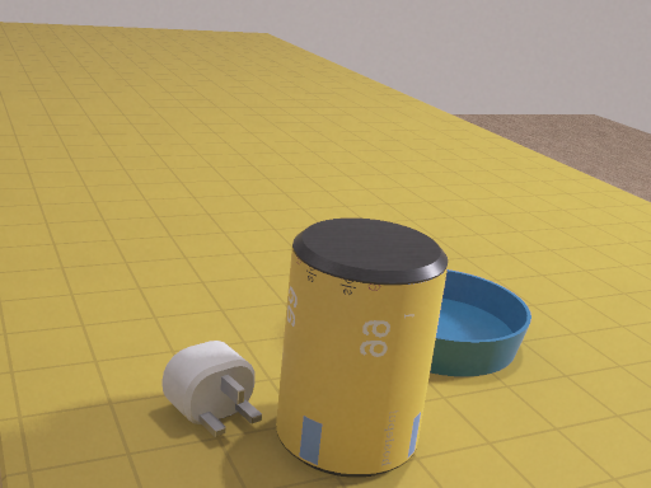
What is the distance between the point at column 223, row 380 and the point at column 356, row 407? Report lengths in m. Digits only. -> 0.08
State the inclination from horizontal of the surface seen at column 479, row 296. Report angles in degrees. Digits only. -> 79
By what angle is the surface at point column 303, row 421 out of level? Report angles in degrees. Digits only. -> 90
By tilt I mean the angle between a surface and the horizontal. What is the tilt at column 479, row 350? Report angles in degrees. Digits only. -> 80
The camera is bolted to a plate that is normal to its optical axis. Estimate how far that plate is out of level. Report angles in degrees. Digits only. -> 68
